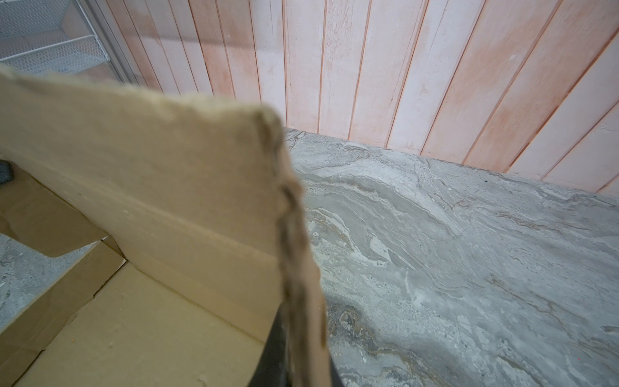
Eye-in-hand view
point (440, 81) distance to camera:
34.2 centimeters
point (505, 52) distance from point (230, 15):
44.4 centimeters
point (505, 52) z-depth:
29.4 centimeters
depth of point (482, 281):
26.4 centimeters
